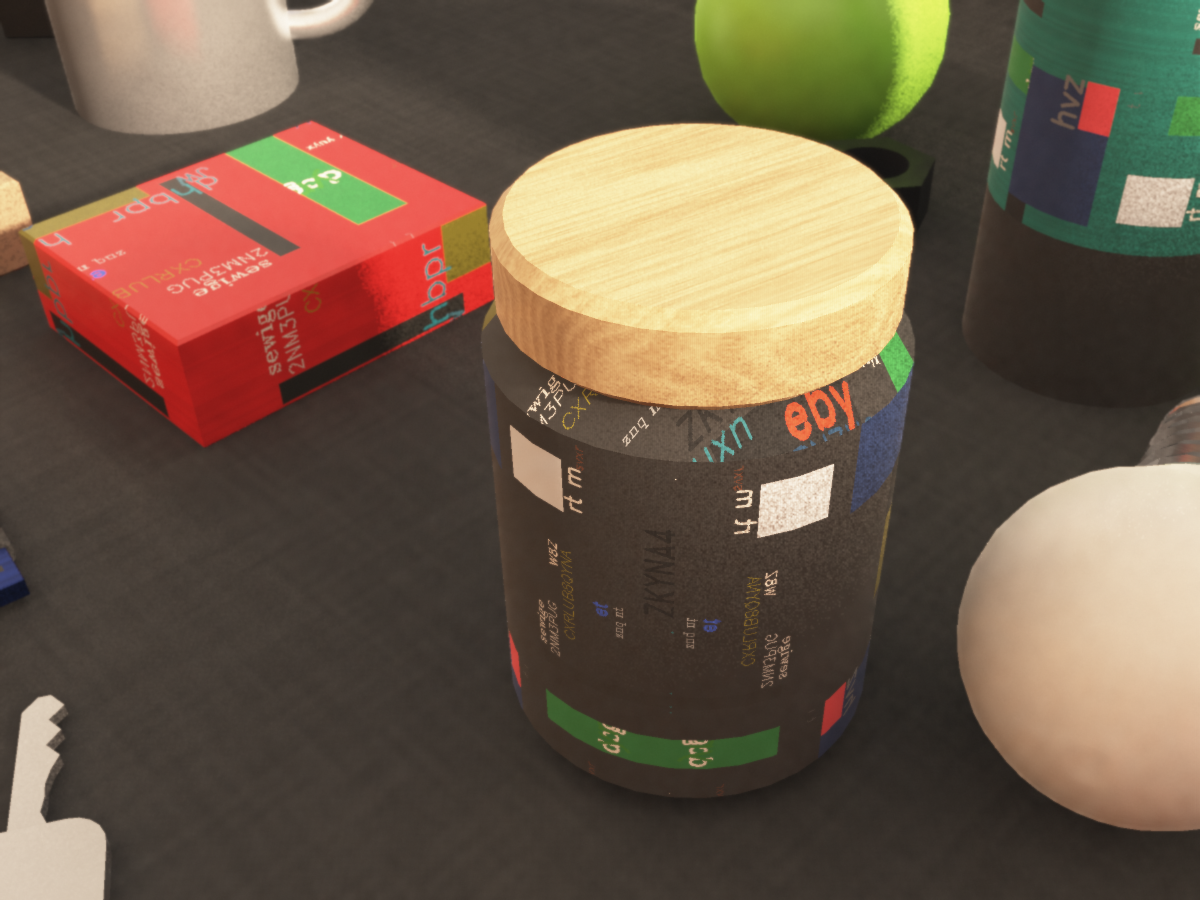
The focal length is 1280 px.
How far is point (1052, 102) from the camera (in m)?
0.267
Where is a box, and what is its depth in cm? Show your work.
Position in the image: (260, 275)
Edges: (81, 350), (479, 201)
Apparent size = sqrt((479 - 81)^2 + (350 - 201)^2) = 425 px
Real size: about 10.6 cm
Depth = focal length * real size / apparent size = 1280 * 10.6 / 425 = 31.9 cm
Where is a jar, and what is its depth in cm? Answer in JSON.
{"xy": [695, 446], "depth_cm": 16.4}
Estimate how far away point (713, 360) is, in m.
0.157
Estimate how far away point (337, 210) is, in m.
0.320
